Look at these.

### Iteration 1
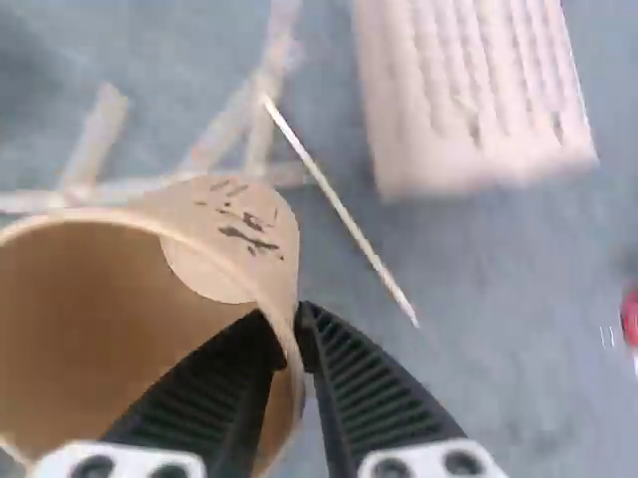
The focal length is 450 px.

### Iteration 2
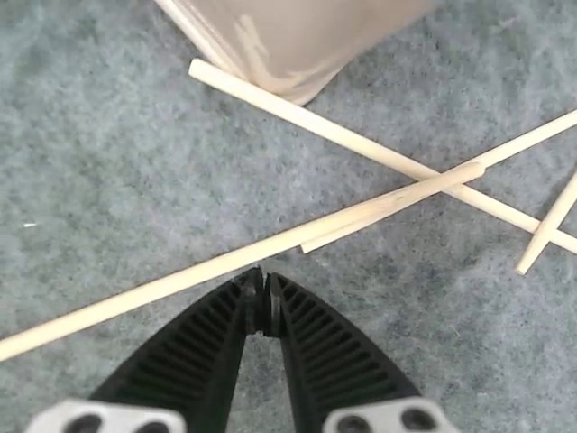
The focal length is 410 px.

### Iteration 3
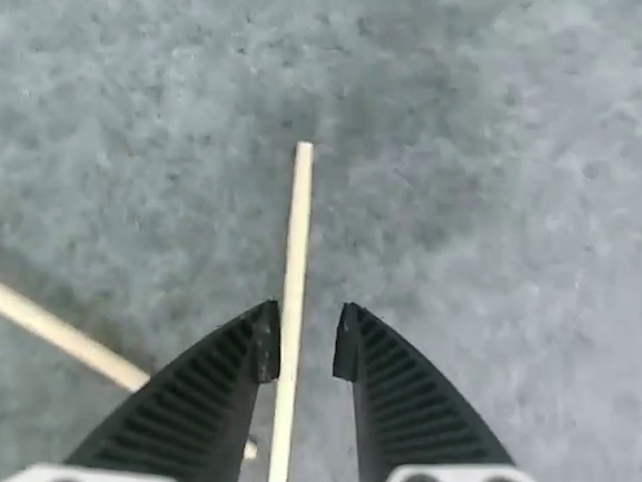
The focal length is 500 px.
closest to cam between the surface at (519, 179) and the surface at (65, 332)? The surface at (65, 332)
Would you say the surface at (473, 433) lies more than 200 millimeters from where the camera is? Nope
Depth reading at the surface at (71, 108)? 134 millimeters
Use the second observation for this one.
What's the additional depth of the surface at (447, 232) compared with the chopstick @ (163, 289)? 30 millimeters
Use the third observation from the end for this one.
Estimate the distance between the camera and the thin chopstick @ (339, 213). 319 millimeters
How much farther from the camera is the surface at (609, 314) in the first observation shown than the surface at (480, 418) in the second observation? 214 millimeters
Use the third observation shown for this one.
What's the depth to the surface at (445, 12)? 156 millimeters
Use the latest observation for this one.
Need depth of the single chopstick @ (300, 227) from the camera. 155 millimeters
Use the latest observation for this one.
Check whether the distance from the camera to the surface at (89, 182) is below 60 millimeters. Nope
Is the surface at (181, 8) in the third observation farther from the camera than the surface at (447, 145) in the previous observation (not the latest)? Nope
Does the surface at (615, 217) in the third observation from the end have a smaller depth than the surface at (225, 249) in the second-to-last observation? Nope
